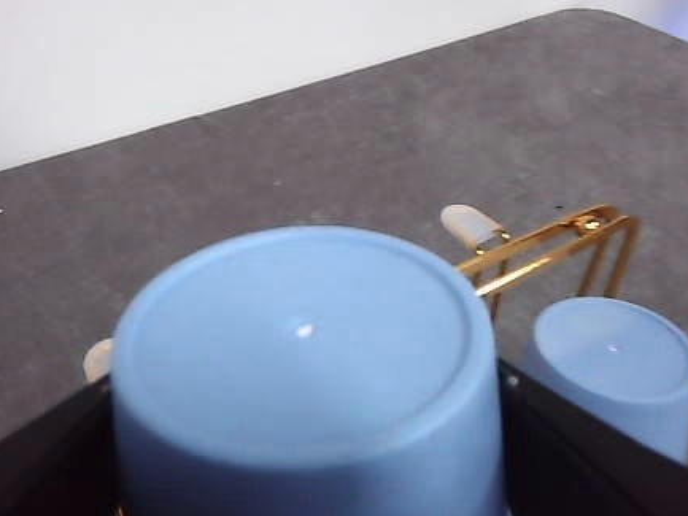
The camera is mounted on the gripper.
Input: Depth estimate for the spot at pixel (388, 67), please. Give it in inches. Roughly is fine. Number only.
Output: 30
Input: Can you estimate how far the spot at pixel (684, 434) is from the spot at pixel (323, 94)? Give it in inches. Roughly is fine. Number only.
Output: 21
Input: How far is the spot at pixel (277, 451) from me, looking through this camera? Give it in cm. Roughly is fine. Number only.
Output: 9
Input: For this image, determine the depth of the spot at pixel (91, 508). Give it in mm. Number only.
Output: 109
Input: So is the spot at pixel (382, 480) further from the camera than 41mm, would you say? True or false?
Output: true
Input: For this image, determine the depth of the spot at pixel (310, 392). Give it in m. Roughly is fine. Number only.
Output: 0.10
